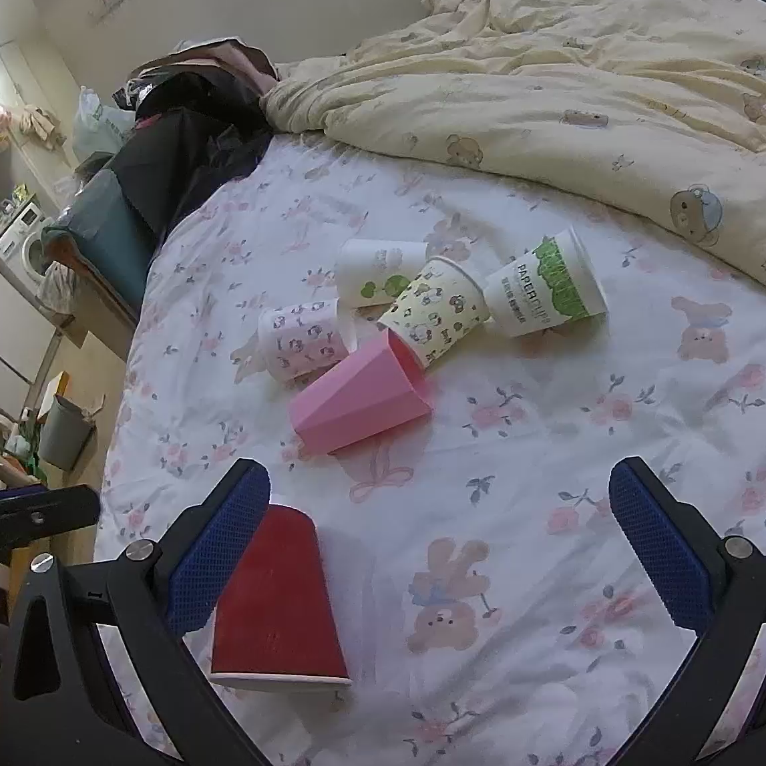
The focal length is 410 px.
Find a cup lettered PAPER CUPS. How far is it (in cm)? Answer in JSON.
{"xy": [551, 288], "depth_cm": 27.8}
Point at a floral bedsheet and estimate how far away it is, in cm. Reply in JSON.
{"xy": [514, 444], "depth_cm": 27.8}
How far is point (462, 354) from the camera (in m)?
0.336
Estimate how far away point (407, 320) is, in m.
0.301
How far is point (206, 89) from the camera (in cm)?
84.8
